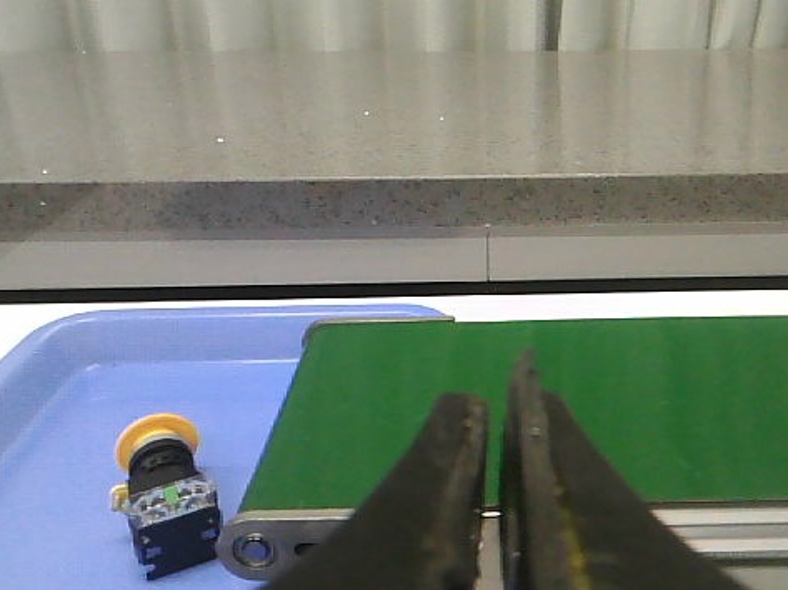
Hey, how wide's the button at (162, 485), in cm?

4.2cm.

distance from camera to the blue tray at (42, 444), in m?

0.447m.

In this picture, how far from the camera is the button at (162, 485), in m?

0.367m.

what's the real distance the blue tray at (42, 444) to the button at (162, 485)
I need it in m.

0.126m.

